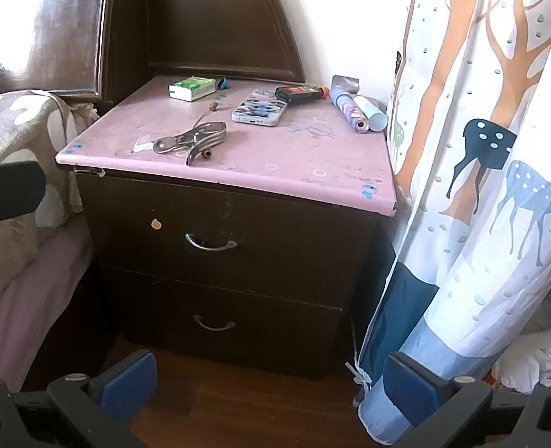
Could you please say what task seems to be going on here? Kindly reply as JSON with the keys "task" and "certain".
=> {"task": "unclear; the gripper is facing a dark cabinet with small items on its pink top, and holds nothing", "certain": false}
Figure out whether the deer-print curtain at (505, 163) or the spot at (4, 126) is nearer the camera. Reply in plain English.
=> The deer-print curtain is in front.
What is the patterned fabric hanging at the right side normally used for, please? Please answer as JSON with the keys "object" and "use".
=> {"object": "curtain", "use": "covering a window or opening to block light and give privacy"}
the depth at the green box at (191, 87)? No need to be exact. Reply in plain English.
=> 67cm or so.
How much distance separates the camera from the dark wooden nightstand at (294, 242)? No need to be exact. Reply in plain English.
=> Maybe 55cm.
distance from camera to the patterned case at (258, 111)? No need to be exact. Reply in plain English.
=> 63cm, roughly.
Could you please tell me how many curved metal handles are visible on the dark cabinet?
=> Two handles
